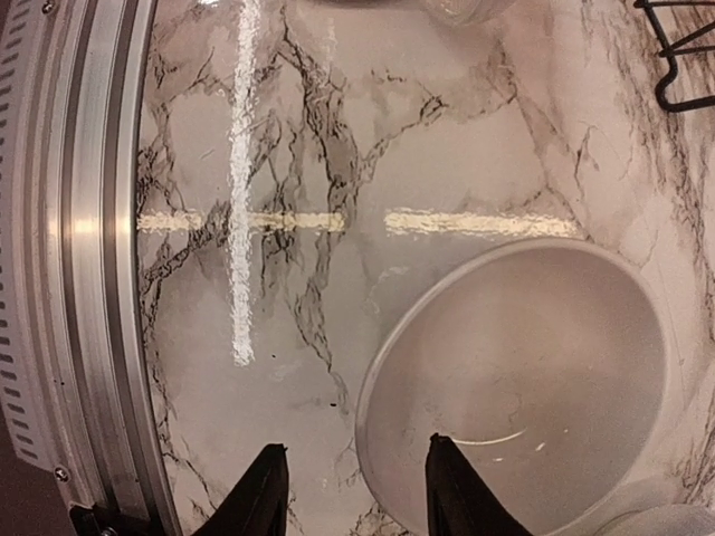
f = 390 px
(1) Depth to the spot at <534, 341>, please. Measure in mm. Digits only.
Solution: 147
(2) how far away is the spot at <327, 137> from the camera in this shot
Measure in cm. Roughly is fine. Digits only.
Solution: 15
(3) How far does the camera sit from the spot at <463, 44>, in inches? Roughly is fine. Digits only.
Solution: 6
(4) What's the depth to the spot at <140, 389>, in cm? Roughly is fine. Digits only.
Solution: 16
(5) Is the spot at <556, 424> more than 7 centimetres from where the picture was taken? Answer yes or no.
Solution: Yes
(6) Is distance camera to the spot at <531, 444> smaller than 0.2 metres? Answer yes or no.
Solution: Yes
